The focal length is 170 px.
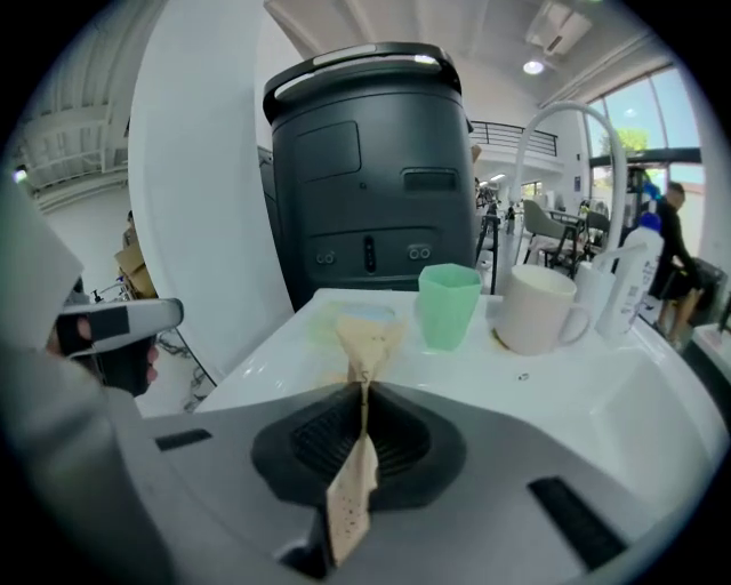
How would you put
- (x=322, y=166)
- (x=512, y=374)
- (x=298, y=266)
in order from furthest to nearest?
(x=298, y=266) > (x=322, y=166) > (x=512, y=374)

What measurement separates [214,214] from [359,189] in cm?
29.2

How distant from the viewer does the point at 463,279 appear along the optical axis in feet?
0.634

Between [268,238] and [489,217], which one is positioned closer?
[268,238]

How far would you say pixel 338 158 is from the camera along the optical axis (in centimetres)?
31.6

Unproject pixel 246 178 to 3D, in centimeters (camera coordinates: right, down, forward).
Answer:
(-25.3, -24.1, 27.6)

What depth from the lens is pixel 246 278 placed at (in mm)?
316

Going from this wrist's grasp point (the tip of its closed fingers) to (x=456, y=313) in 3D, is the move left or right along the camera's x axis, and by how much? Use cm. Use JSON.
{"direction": "right", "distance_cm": 10.0}

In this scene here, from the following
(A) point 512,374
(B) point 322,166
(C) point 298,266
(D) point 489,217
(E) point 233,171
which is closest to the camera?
(A) point 512,374

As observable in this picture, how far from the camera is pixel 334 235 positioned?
39.6 cm

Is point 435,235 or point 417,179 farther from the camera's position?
point 435,235

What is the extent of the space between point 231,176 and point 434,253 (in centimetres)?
46.3

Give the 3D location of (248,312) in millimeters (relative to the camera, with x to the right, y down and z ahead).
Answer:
(-255, 40, 326)

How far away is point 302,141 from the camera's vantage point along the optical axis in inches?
12.20

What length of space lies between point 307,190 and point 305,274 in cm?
22.1

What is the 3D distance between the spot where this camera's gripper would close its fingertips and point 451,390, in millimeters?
124

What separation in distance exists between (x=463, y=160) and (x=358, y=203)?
262 mm

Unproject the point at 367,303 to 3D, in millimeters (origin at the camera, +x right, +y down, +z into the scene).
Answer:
(0, 16, 286)

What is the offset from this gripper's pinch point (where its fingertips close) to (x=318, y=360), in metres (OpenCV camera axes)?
(-0.056, 0.032, 0.101)

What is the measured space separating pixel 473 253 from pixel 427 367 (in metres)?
0.351

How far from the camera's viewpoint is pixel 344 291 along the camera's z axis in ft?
1.045

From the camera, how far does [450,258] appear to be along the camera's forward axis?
0.384m

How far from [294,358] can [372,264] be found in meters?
0.277

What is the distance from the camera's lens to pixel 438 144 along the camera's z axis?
283 mm

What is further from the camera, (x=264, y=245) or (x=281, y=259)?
(x=281, y=259)

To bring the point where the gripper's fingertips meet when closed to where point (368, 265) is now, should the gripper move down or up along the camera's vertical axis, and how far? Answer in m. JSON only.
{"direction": "up", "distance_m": 0.122}

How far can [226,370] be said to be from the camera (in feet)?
0.892
